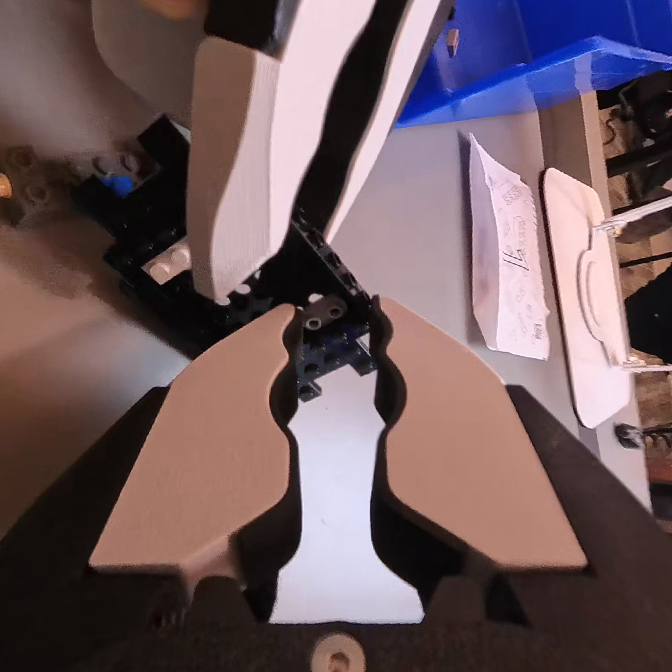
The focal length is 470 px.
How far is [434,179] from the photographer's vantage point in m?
0.270

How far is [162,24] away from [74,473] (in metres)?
0.088

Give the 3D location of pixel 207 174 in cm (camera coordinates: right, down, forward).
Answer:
(-2.5, -3.2, 9.3)

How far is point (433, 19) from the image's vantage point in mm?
131

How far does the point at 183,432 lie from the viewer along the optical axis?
8.4 centimetres

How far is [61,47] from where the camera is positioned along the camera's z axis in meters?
0.135

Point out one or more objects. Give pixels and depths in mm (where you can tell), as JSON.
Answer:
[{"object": "paper slip", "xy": [509, 256]}, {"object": "black assembly", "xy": [323, 349], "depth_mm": 141}]

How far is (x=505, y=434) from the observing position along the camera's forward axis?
8.3 cm

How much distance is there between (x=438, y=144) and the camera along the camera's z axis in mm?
278

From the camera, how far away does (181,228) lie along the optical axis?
0.411ft

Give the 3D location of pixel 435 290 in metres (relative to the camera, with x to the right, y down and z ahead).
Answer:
(0.056, -0.025, 0.258)

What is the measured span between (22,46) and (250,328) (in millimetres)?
102

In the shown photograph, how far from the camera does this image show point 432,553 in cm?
6.7
